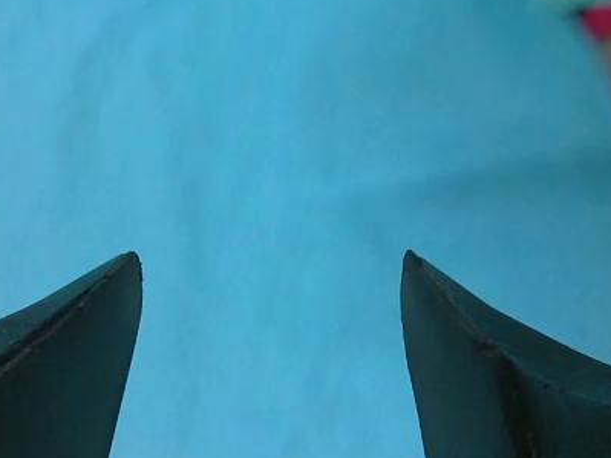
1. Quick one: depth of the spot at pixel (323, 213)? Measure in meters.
0.24
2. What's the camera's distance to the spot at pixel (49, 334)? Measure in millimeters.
94
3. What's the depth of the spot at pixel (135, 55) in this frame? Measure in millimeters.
244
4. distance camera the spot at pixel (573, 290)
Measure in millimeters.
231
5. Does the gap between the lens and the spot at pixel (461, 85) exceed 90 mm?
Yes
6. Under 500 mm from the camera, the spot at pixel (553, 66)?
Yes
